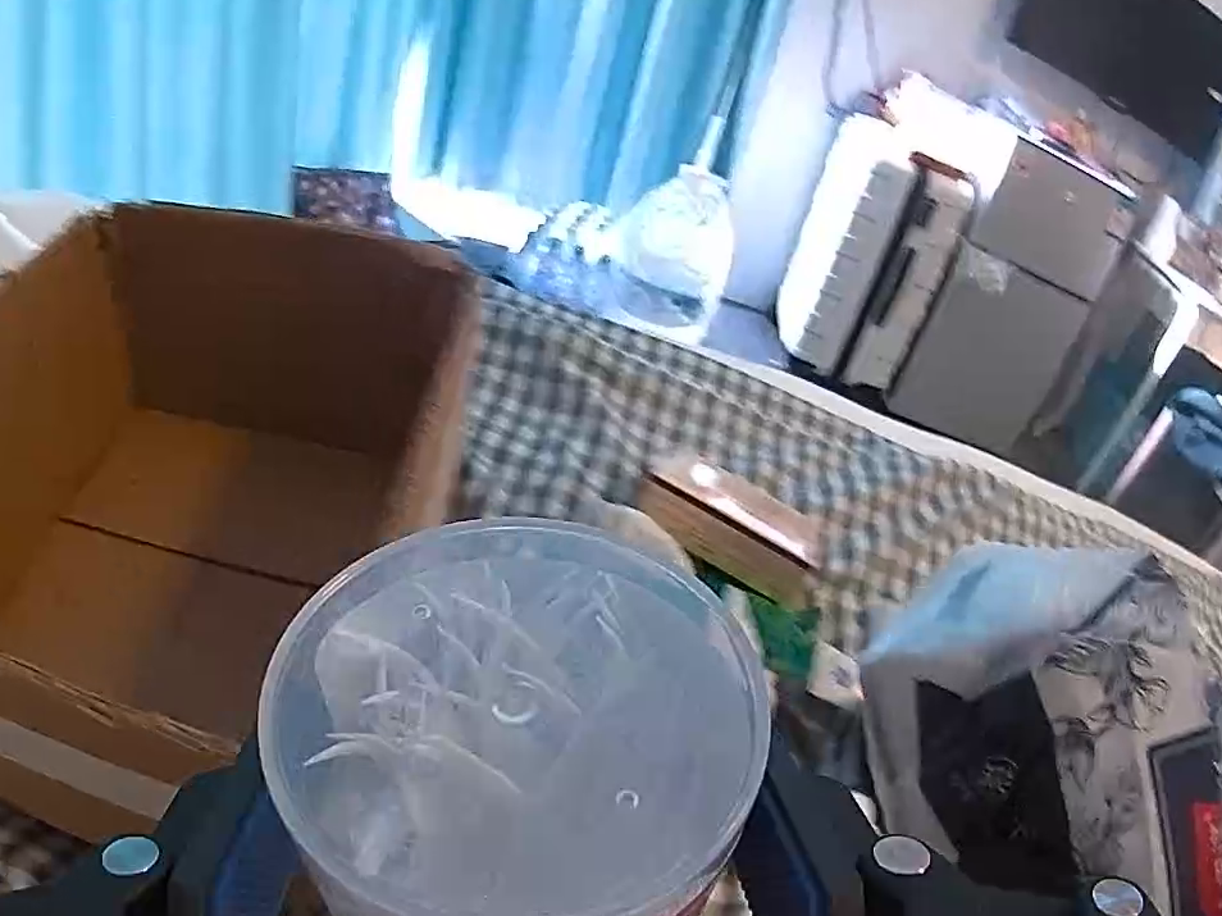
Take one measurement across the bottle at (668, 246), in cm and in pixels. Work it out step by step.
Actual span ≈ 25.4 cm
Edges: (619, 230), (729, 266)
Apparent span = √((729 − 619)² + (266 − 230)²) = 116 px
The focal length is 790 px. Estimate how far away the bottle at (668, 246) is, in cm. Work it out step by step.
Depth = focal length × actual span / apparent span = 790 × 25.4 / 116 = 173.0 cm
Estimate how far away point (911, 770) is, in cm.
13.9
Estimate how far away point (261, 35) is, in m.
1.16
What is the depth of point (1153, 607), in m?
0.11
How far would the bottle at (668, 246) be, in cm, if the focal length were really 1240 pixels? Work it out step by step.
Depth = focal length × actual span / apparent span = 1240 × 25.4 / 116 = 271.5 cm
